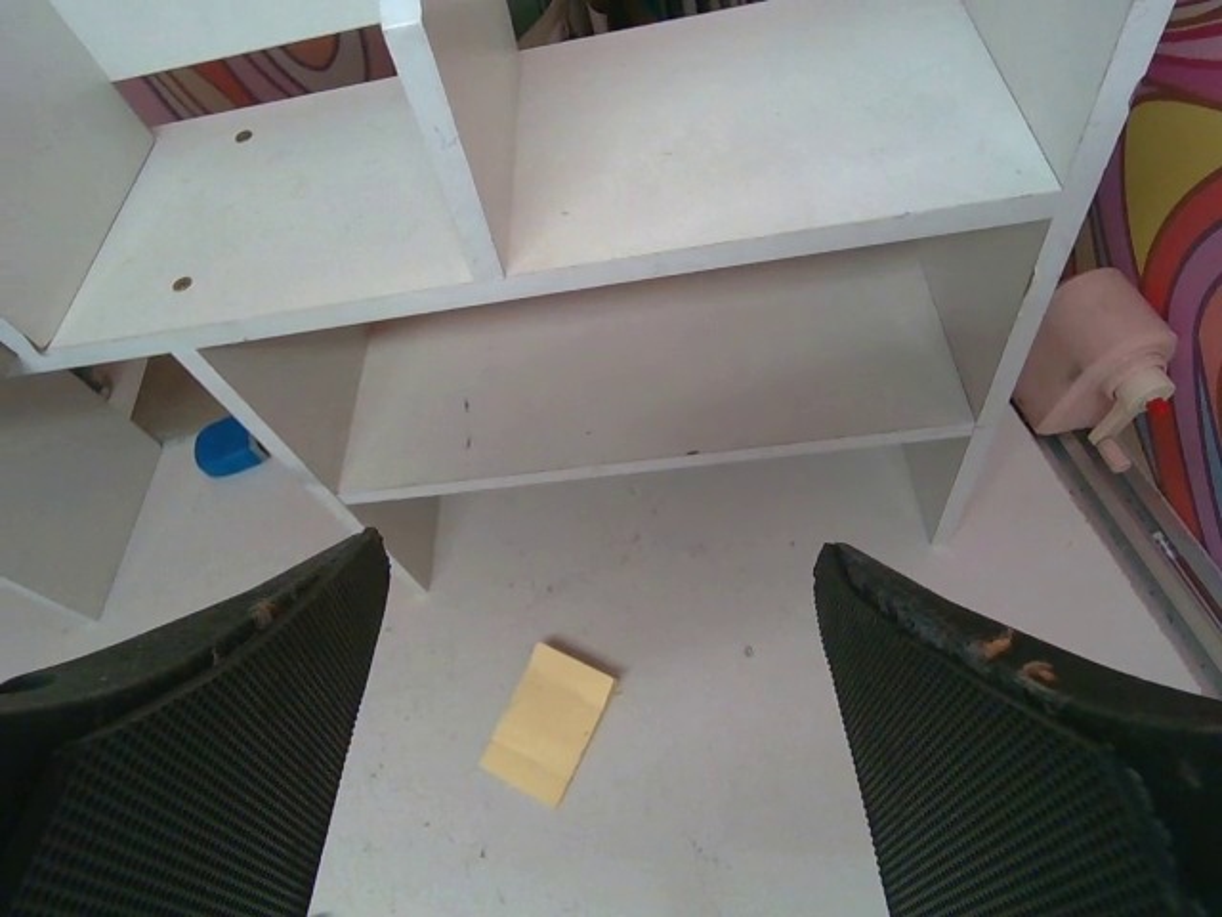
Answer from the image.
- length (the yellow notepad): 74 millimeters.
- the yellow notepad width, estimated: 49 millimeters.
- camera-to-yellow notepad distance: 426 millimeters.
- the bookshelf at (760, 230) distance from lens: 250 millimeters.
